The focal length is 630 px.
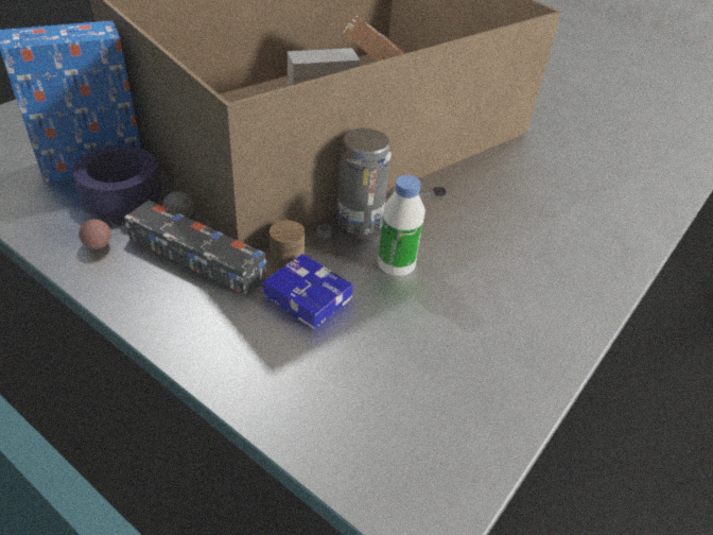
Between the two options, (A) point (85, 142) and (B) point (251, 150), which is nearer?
(B) point (251, 150)

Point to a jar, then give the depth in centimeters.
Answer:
(363, 180), 82.5 centimeters

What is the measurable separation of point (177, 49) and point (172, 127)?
26.1 centimetres

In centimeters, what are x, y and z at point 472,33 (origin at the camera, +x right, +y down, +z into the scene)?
(21.5, -43.1, 115.0)

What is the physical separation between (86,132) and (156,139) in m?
0.094

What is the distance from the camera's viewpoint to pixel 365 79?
0.810 m

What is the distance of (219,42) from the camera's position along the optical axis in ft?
3.603

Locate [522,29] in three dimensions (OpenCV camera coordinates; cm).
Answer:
(25.6, -36.6, 95.6)

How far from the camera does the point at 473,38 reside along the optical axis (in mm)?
897

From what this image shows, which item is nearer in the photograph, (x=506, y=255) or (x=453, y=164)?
(x=506, y=255)

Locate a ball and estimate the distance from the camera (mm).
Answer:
[94,234], 814 mm

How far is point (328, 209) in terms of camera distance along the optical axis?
3.002ft

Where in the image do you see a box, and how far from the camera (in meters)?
[70,91], 0.863 meters

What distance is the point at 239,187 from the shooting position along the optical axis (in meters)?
0.782

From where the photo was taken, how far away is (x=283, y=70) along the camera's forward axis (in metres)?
1.218

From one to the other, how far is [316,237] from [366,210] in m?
0.083

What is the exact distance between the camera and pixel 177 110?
32.58 inches

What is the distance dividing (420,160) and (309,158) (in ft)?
0.750

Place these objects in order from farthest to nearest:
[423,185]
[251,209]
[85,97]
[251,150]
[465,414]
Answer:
[423,185], [85,97], [251,209], [251,150], [465,414]

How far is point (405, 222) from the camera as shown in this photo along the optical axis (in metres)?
0.778
